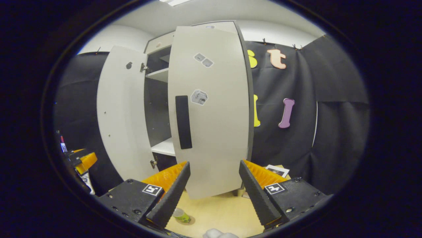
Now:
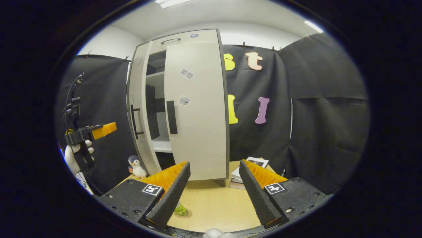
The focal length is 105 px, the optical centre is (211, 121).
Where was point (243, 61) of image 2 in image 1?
[265, 59]
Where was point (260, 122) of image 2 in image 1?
[284, 126]
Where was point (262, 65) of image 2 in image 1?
[285, 64]
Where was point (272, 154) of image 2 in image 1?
[292, 162]
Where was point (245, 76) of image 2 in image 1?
[268, 74]
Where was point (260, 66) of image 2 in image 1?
[284, 65]
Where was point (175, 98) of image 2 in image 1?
[188, 92]
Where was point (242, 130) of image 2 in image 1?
[264, 135]
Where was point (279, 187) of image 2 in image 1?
on the gripper
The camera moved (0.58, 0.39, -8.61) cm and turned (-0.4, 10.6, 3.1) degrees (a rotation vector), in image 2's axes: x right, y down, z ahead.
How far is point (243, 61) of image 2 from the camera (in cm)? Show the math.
Same point in image 1: (265, 59)
Lens distortion: too large to triangulate
Estimated depth ≈ 87.0 cm
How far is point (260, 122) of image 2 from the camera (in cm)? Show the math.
Same point in image 1: (284, 126)
Lens distortion: too large to triangulate
Estimated depth ≈ 94.1 cm
